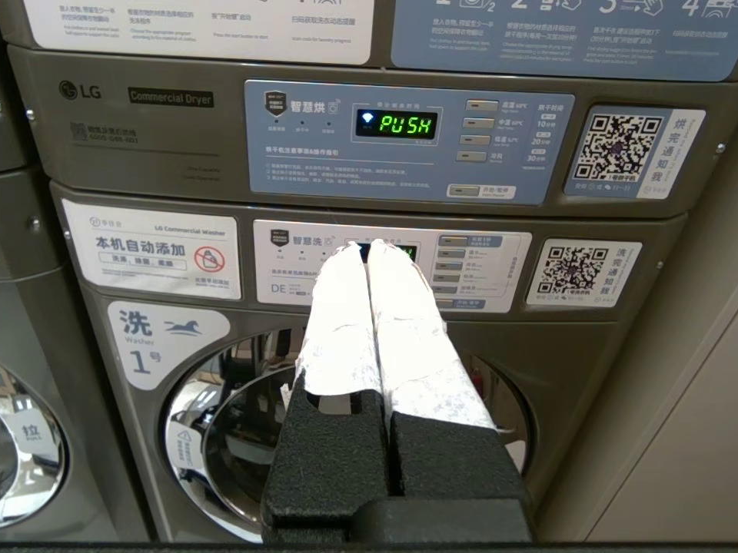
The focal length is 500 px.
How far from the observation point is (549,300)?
0.577 meters

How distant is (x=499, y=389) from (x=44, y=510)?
805mm

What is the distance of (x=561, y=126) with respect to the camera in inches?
17.81

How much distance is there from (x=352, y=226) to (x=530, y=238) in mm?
180

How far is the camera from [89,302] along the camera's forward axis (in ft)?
1.908

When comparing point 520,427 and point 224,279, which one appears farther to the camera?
point 520,427

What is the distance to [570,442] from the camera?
2.521 feet

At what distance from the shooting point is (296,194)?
477mm

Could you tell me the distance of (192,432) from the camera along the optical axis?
0.692 metres

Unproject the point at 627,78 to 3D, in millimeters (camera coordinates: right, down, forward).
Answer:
(214, -165, 438)

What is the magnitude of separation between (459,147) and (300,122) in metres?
0.143

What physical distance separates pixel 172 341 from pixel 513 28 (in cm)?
48.4

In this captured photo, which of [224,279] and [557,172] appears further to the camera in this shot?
[224,279]

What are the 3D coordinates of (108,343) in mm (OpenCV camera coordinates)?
(-329, 85, 606)

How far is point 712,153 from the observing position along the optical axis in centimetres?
49.5

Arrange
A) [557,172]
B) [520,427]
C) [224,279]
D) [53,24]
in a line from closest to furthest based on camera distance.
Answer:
[53,24], [557,172], [224,279], [520,427]

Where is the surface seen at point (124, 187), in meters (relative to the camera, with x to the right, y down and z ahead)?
(-0.242, -0.088, 0.475)

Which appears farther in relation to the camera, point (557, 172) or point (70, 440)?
point (70, 440)

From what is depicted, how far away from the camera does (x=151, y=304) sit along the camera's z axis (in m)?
0.561

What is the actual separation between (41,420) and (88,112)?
51.2 centimetres

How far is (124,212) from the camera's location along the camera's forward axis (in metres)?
0.492

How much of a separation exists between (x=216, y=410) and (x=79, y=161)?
0.367 meters

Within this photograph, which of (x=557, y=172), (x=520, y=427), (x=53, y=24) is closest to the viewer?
(x=53, y=24)
